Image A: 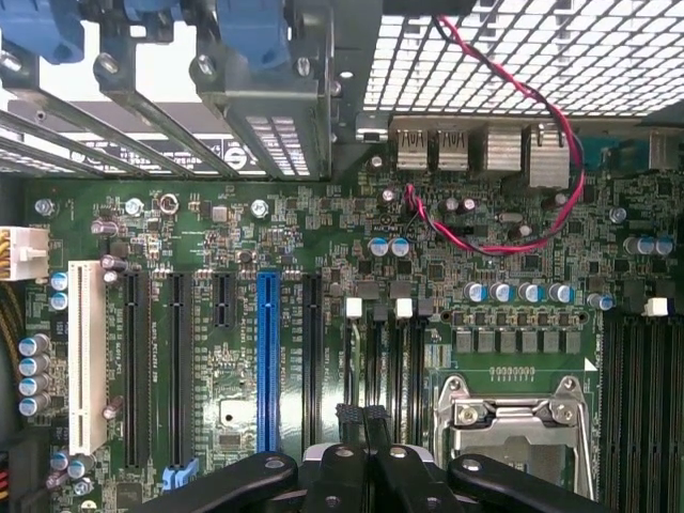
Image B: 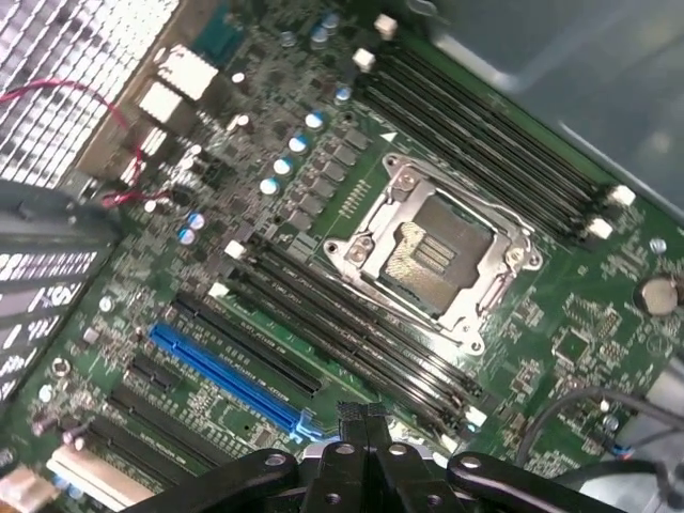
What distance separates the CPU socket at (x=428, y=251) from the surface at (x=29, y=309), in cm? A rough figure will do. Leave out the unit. 19
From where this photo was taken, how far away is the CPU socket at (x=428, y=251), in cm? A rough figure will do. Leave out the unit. 23
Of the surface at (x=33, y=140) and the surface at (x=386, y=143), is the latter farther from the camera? Yes
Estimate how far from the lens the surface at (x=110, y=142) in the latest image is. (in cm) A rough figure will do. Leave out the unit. 20
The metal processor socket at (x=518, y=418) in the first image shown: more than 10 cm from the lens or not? Yes
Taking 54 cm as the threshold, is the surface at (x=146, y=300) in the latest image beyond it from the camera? No
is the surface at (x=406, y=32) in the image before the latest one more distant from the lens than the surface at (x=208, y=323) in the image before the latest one No
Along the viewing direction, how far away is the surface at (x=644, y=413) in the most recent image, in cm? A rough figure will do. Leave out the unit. 20
